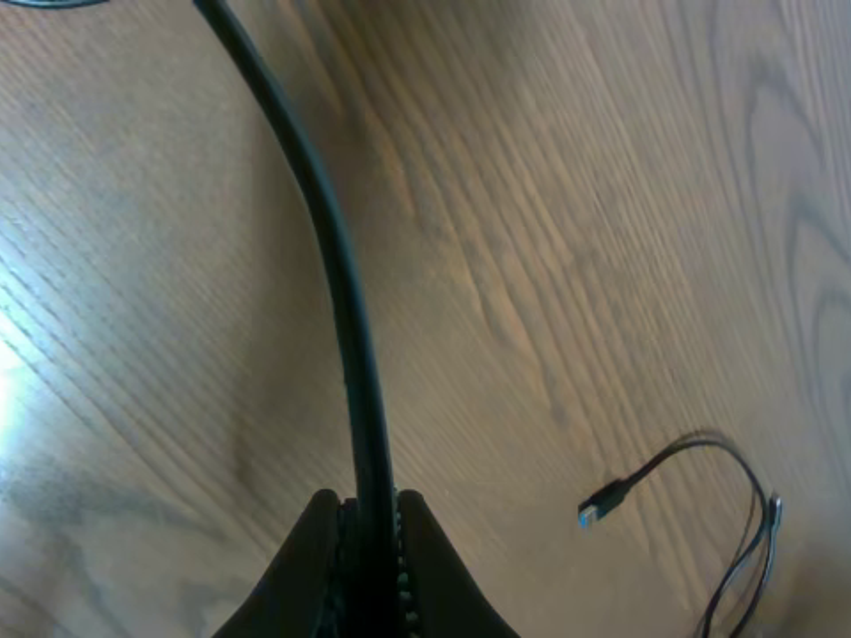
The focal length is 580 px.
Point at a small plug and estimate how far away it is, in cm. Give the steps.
Pixel: (607, 497)
Edge pixels: (578, 520), (627, 484)
Span in pixels = sqrt((627 - 578)^2 + (520 - 484)^2) = 61 px
True span: about 4.6 cm
Distance from the camera = focal length * true span / span in pixels = 580 * 4.6 / 61 = 43.7 cm
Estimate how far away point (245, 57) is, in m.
0.248
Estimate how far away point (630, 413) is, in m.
0.401
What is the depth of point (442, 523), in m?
0.356
